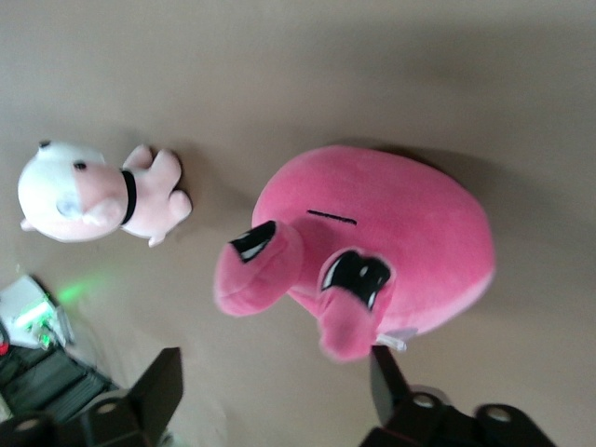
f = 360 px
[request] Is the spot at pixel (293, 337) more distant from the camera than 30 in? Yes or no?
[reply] No
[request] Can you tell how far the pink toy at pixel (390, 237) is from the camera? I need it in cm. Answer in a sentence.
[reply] The camera is separated from the pink toy at pixel (390, 237) by 20.7 cm.
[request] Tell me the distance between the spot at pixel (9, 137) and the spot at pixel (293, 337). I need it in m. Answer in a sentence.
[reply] The 3D distance between the spot at pixel (9, 137) and the spot at pixel (293, 337) comes to 0.713 m.
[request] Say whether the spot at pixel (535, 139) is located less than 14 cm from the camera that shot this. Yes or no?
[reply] No
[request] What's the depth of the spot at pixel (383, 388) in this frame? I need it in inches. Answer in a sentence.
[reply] The estimated depth of the spot at pixel (383, 388) from the camera is 5.0 in.
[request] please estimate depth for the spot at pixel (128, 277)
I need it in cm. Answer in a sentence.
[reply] The spot at pixel (128, 277) lies at roughly 70.6 cm from the camera.
